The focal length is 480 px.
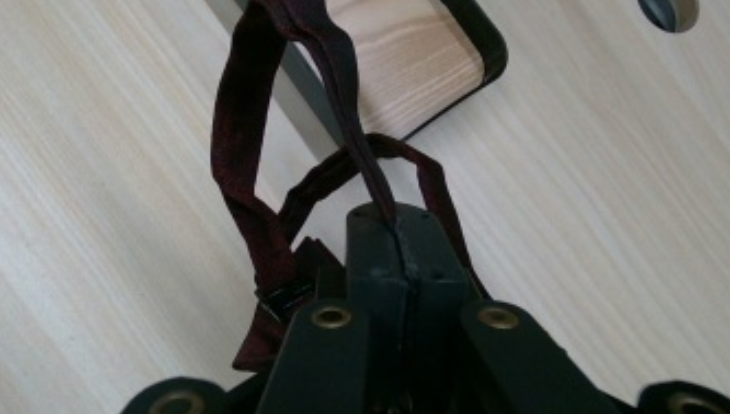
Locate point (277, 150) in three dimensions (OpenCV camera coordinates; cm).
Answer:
(-4.4, -2.9, 23.9)

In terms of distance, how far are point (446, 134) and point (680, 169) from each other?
157mm

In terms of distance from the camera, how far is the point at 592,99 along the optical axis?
29.5cm

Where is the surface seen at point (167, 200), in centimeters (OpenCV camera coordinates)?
(-9.3, -0.3, 22.2)

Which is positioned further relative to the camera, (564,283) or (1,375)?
(564,283)

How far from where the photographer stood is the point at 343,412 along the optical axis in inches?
2.12

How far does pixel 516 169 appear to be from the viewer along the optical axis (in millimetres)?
272

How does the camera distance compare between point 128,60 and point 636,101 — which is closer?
point 128,60

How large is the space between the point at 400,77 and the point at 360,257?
185 mm

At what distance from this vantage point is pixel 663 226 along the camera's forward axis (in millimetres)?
291

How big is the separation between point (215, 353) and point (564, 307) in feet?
0.606

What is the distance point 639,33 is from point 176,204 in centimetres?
30.2

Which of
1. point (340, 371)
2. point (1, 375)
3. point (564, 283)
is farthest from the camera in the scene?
point (564, 283)

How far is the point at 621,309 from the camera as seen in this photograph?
27.4cm

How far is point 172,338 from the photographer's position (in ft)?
0.694

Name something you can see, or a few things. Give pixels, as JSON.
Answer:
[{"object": "dark red strap", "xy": [255, 156]}]

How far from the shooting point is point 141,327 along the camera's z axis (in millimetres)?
209

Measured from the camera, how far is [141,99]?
227 millimetres
